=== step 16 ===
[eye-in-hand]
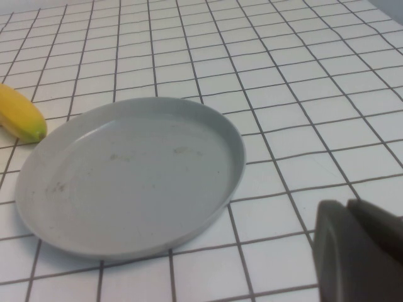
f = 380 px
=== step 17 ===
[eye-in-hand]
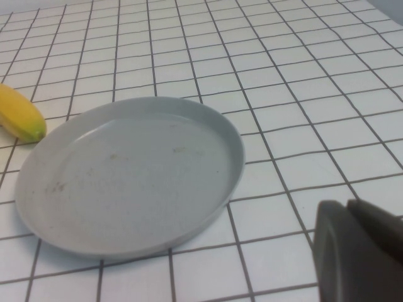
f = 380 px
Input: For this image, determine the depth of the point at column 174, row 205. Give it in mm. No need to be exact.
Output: 307 mm.
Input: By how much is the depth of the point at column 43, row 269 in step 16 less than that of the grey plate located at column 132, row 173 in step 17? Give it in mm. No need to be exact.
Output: 64 mm.
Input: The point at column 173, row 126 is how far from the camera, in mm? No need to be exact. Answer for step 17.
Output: 385 mm.
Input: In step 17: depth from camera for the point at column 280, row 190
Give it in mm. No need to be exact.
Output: 315 mm.
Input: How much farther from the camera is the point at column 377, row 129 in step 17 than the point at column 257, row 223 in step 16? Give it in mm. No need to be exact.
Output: 70 mm.
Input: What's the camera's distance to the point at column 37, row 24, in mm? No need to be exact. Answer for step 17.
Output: 650 mm.
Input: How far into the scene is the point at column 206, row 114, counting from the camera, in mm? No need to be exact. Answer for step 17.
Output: 377 mm.
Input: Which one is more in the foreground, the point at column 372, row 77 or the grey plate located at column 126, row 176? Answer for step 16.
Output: The grey plate located at column 126, row 176.
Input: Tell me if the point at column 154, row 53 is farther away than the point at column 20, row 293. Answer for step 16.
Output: Yes.
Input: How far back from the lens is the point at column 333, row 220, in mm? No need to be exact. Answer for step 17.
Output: 100 mm.
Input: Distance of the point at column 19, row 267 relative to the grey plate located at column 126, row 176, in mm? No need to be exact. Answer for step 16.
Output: 108 mm.
